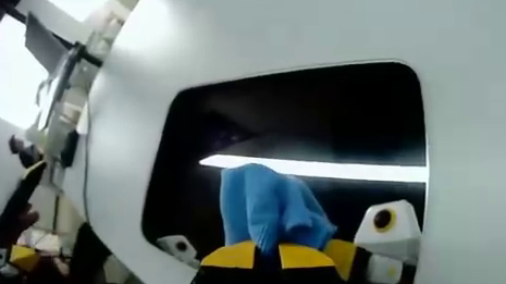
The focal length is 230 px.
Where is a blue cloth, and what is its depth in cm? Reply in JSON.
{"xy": [269, 209], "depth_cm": 10.6}
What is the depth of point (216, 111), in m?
0.194
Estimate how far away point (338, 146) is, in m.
0.129
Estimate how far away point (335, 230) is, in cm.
11.0
